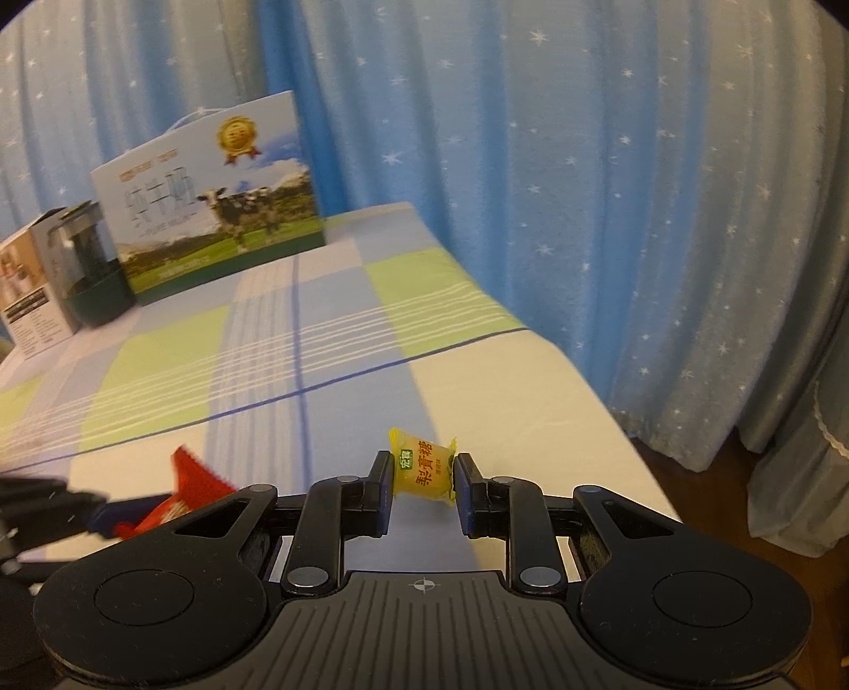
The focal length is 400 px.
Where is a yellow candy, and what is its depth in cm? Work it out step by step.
Position in the image: (423, 463)
Edges: (417, 494), (425, 441)
Apparent span = √((425 - 417)² + (494 - 441)²) = 54 px
Actual span ≈ 2.1 cm
Depth = focal length · actual span / apparent span = 400 · 2.1 / 54 = 15.6 cm
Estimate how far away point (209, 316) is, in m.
0.37
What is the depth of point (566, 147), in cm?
54.1
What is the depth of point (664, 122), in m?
0.52
